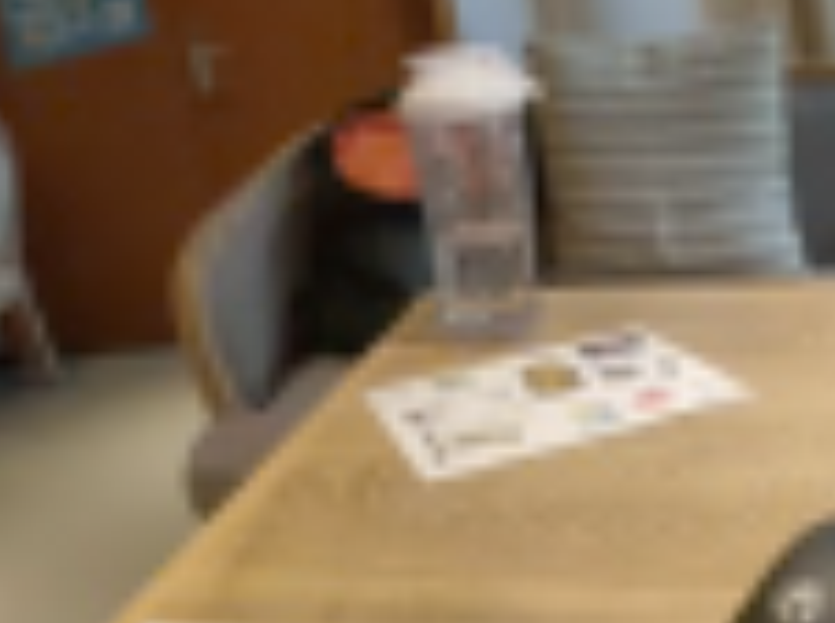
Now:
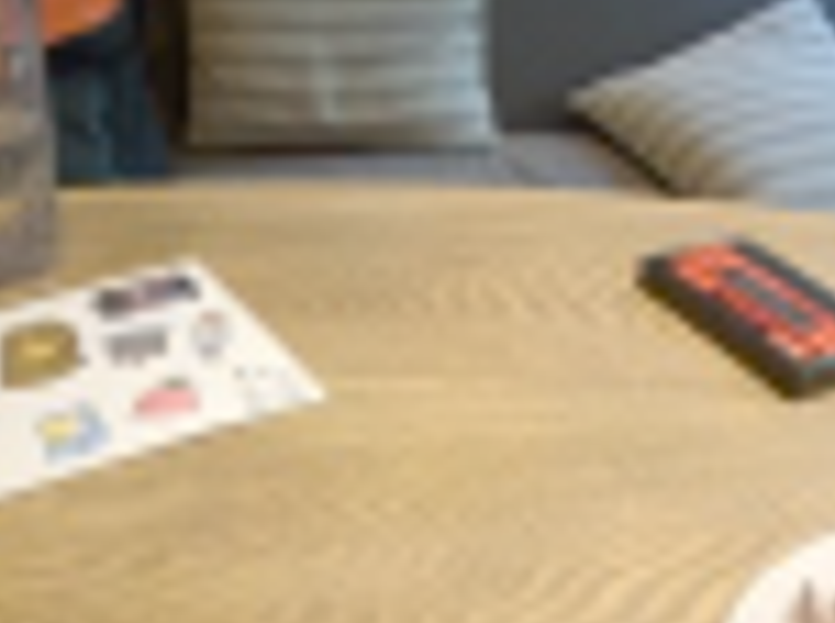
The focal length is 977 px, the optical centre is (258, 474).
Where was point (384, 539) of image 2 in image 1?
[807, 456]
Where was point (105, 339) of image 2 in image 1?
[596, 369]
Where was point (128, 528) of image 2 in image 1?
[652, 457]
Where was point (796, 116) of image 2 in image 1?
out of view
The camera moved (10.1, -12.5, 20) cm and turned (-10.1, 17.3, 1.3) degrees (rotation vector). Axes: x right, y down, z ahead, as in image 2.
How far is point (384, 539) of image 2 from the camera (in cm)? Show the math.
Match in image 1: (807, 456)
Lens distortion: too large to triangulate
Depth by eye ≈ 32.5 cm
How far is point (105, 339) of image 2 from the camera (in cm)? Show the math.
Match in image 1: (596, 369)
Lens distortion: too large to triangulate
Depth by eye ≈ 45.3 cm
